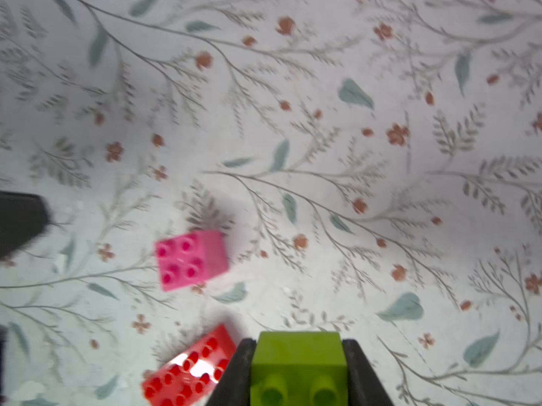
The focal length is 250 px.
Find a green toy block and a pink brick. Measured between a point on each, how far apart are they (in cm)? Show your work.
Green toy block: at (300, 367), depth ≈ 7.5 cm
Pink brick: at (192, 257), depth ≈ 16.3 cm
Difference in the image plane ≈ 7.2 cm
Depth difference = 16.3 − 7.5 = 8.8 cm
Distance = √(difference in the image plane² + depth difference²) = √(7.2² + 8.8²) = 11.4 cm
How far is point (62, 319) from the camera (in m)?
0.205
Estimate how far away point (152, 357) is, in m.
0.198
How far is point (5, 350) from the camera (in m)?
0.206
